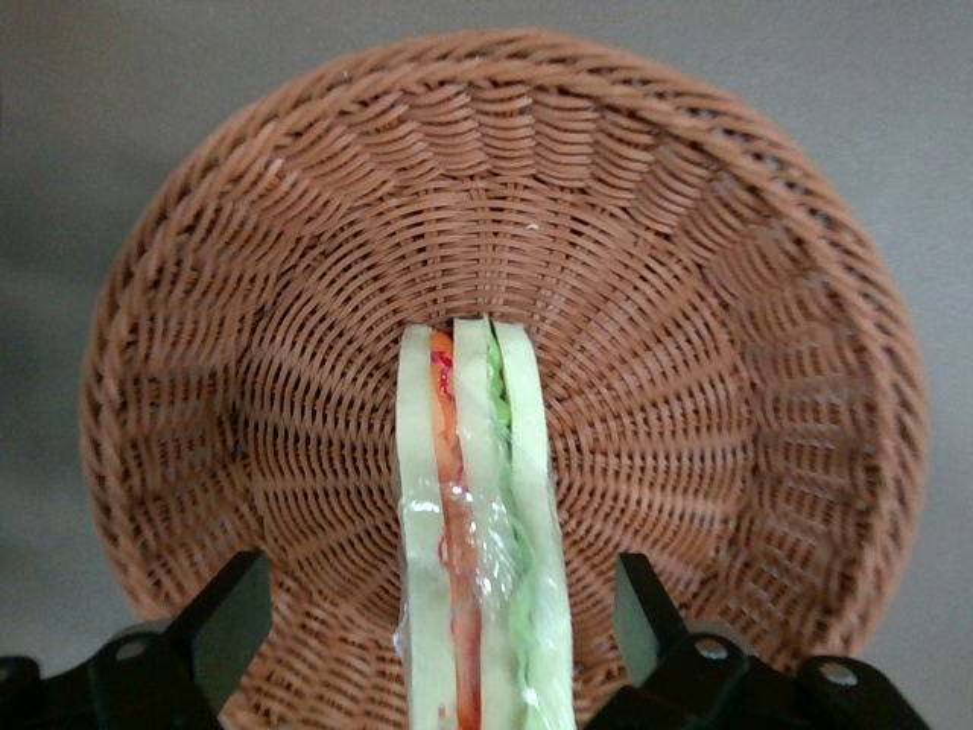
- At what distance from the camera does the sandwich at pixel <478, 525> appear?
- 18.2 centimeters.
- At what distance from the camera does the basket at pixel <715, 380> appear?
- 23.4 centimeters.
- What is the lateral distance, with direction, from the gripper tips to the basket at pixel <715, 380>?
- 10.2 centimeters to the right.
- pointing at the sandwich at pixel <478, 525>: required horizontal and vertical move
- 0.8 centimeters to the right, then 0.2 centimeters up.
